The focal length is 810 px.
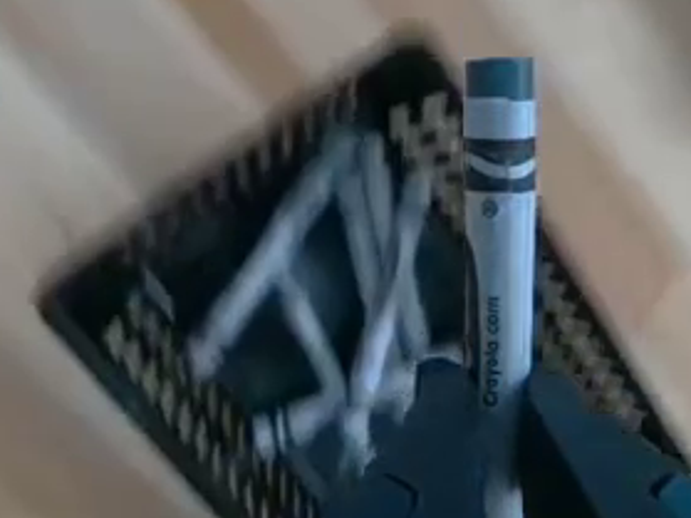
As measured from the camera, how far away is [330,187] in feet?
0.766

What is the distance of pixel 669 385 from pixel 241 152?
0.602ft

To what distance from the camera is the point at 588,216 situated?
0.271 meters

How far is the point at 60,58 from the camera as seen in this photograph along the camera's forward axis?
235mm

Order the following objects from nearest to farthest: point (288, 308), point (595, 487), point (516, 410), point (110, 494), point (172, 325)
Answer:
point (595, 487) → point (516, 410) → point (172, 325) → point (288, 308) → point (110, 494)

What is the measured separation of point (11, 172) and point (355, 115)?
102 mm

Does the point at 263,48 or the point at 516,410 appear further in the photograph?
the point at 263,48

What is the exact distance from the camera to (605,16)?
10.30 inches

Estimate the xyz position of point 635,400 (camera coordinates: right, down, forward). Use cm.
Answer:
(8.7, 4.2, 23.2)

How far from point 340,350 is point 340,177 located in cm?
5.1

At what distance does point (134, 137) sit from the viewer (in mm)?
242

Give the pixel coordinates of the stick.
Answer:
(499, 385)

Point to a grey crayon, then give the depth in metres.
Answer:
[499,189], 0.091 metres

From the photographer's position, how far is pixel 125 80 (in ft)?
0.784

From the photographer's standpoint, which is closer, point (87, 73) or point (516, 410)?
point (516, 410)

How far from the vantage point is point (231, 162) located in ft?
0.666

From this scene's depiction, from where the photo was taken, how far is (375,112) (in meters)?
0.206

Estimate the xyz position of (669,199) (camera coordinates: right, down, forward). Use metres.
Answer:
(0.116, -0.021, 0.275)

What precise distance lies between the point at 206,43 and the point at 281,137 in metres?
0.056
